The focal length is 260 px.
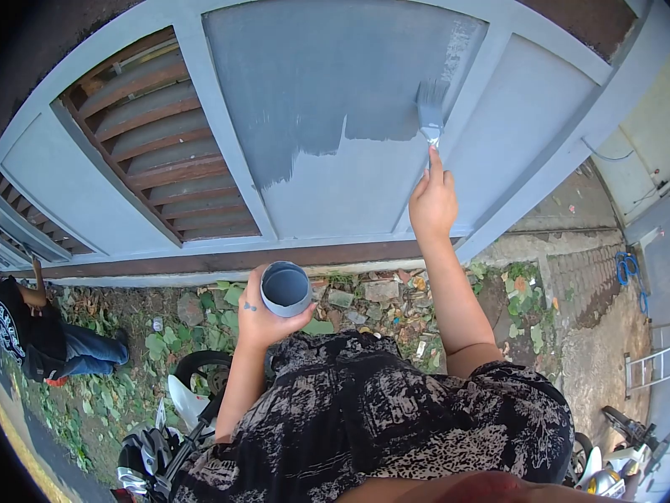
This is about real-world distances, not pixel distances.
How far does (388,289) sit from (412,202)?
992 mm

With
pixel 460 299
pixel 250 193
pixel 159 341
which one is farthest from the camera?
pixel 159 341

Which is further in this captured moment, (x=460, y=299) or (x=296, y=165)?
(x=296, y=165)

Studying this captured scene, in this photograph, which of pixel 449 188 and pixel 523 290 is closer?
pixel 449 188

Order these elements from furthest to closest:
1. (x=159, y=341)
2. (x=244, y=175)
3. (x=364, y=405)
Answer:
1. (x=159, y=341)
2. (x=244, y=175)
3. (x=364, y=405)

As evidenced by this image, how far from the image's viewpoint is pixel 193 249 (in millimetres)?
923

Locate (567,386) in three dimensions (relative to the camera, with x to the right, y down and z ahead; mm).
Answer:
(1933, 1173, 1262)

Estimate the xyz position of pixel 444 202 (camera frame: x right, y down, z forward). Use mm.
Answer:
(178, -80, 389)

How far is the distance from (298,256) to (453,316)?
2.852 ft

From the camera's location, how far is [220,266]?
4.093ft

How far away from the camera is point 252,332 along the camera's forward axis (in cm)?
36.2

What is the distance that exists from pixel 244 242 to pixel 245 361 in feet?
2.06

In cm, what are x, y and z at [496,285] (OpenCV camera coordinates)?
(110.9, 24.2, 152.1)

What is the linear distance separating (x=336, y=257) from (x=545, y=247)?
1742 mm

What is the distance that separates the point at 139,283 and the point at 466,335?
175.9cm

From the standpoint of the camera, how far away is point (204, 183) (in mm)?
658

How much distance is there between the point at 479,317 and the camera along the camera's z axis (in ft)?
1.27

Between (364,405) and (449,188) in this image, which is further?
(449,188)

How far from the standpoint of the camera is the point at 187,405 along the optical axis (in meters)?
0.78

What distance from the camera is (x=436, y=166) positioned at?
0.39m

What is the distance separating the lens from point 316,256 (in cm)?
118.9

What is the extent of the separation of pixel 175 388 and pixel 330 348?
2.928 feet

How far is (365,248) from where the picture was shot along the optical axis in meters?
1.12
